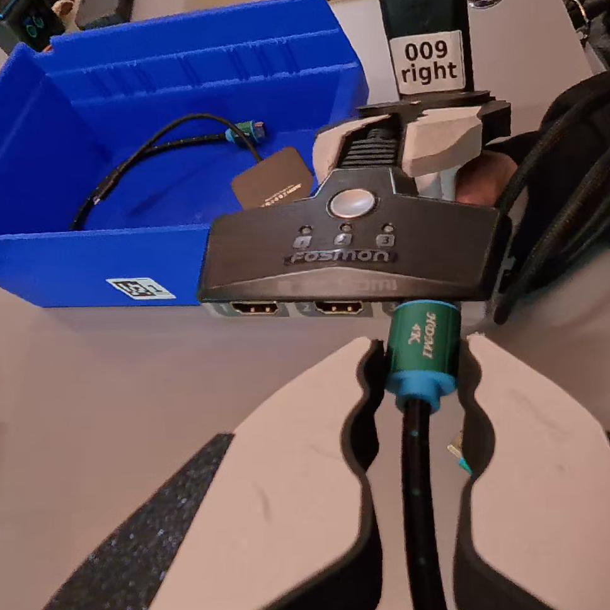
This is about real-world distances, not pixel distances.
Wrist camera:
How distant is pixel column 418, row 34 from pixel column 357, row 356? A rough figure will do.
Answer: 10 in.
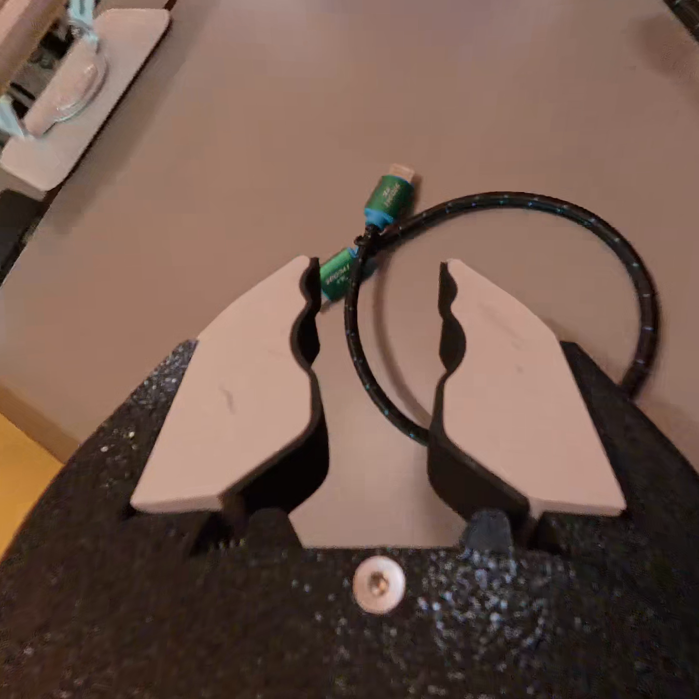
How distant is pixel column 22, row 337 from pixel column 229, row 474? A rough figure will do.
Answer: 16 in.
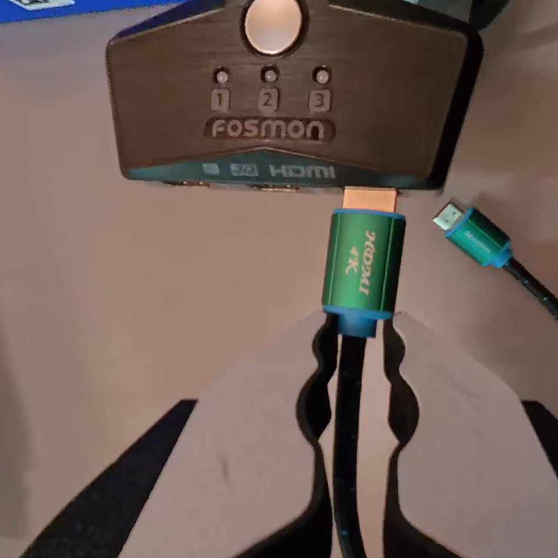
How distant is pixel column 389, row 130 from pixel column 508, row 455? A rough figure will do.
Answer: 3 in.
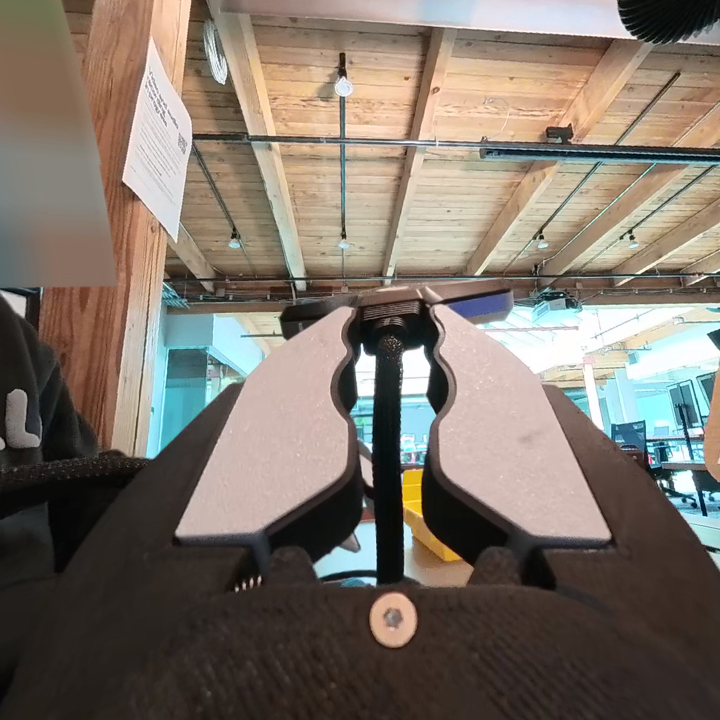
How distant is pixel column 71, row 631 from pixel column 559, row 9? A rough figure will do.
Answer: 95 in.
